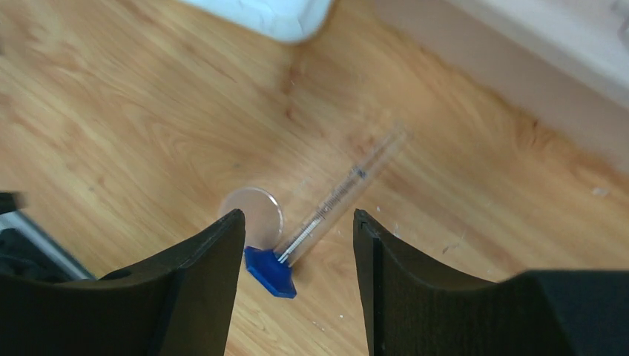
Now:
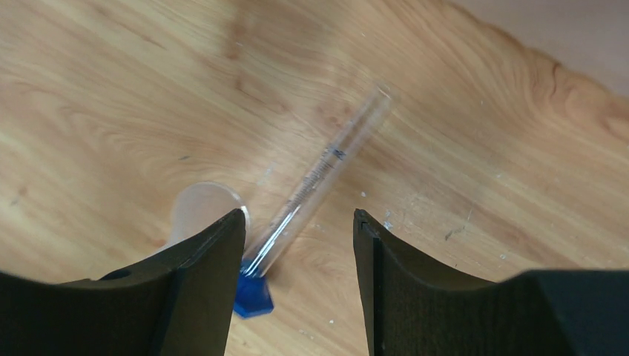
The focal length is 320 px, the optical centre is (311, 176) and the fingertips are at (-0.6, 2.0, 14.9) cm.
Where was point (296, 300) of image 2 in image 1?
[313, 294]
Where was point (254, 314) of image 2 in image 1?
[282, 295]
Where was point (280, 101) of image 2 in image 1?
[319, 129]
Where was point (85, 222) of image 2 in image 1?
[146, 211]
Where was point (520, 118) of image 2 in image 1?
[507, 160]
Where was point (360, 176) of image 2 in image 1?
[377, 194]
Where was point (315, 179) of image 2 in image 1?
[340, 192]
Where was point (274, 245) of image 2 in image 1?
[300, 244]
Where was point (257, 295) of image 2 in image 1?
[284, 280]
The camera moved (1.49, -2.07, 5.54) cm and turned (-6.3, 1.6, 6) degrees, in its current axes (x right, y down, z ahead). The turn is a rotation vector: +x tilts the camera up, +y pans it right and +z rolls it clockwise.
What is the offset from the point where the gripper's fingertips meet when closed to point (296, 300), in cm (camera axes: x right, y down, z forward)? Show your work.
In image 1: (313, 294)
Lens distortion: small
With the camera's turn undone = (313, 294) rotated by (6.3, -1.6, -6) degrees = (314, 255)
Shift in y = 255 − 300 = -45 px
Pixels from centre = 255 − 176 = 79 px
Depth = (focal length × move down − pixels from centre × move ahead) / shift = (320 × (-2.07) − 79 × 5.54) / (-45) = (-662.4 − 437.66) / (-45) = -1100.06 / (-45) = 24.4 cm
Right of the camera = (x − centre x) × depth / focal length = (296 − 311) × 24.4 / 320 = -1.1 cm
Down from the camera = (y − centre y) × depth / focal length = (300 − 176) × 24.4 / 320 = 9.5 cm
From the fingertips = (right, down, depth) − fingertips = (-1.1, 9.5, 24.4) − (-0.6, 2.0, 14.9) = (-0.5, 7.5, 9.5) cm
Between the fingers? no
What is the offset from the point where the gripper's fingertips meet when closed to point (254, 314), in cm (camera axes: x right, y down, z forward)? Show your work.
In image 1: (282, 295)
Lens distortion: small
With the camera's turn undone = (282, 295) rotated by (6.3, -1.6, -6) degrees = (285, 259)
Shift in y = 259 − 314 = -55 px
Pixels from centre = 259 − 176 = 83 px
Depth = (focal length × move down − pixels from centre × move ahead) / shift = (320 × (-2.07) − 83 × 5.54) / (-55) = (-662.4 − 459.82) / (-55) = -1122.22 / (-55) = 20.4 cm
Right of the camera = (x − centre x) × depth / focal length = (254 − 311) × 20.4 / 320 = -3.6 cm
Down from the camera = (y − centre y) × depth / focal length = (314 − 176) × 20.4 / 320 = 8.8 cm
From the fingertips = (right, down, depth) − fingertips = (-3.6, 8.8, 20.4) − (-0.6, 2.0, 14.9) = (-3.0, 6.8, 5.5) cm
Between the fingers? no
